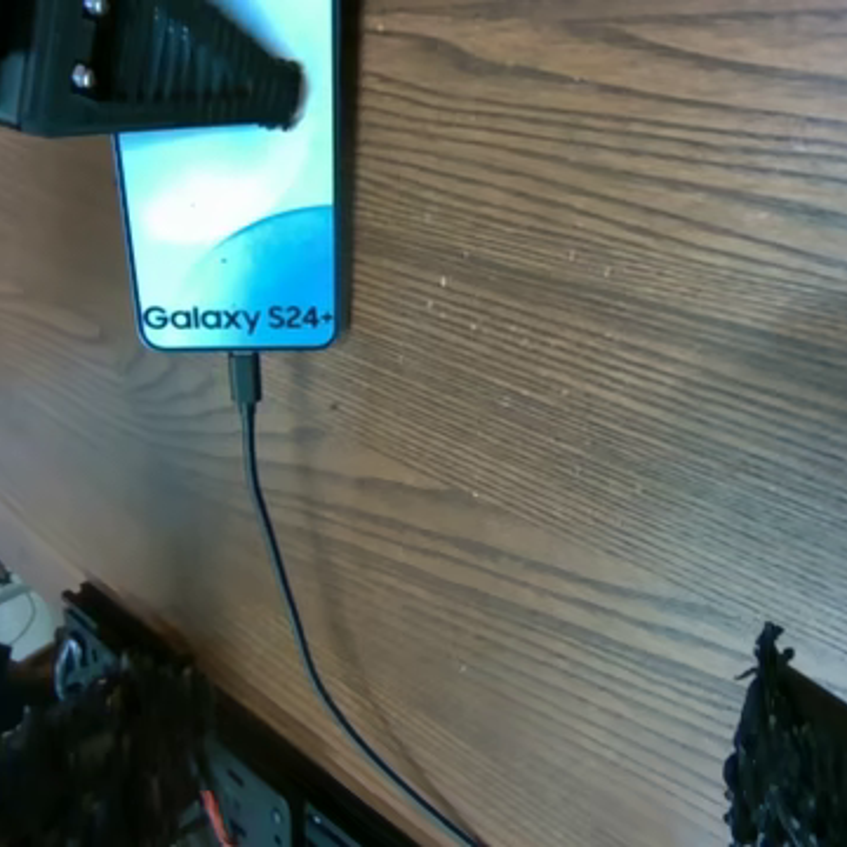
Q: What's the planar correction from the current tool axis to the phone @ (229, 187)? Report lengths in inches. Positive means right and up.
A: -3.5, 1.3
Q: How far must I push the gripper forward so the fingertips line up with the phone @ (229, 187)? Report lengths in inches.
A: 8.5
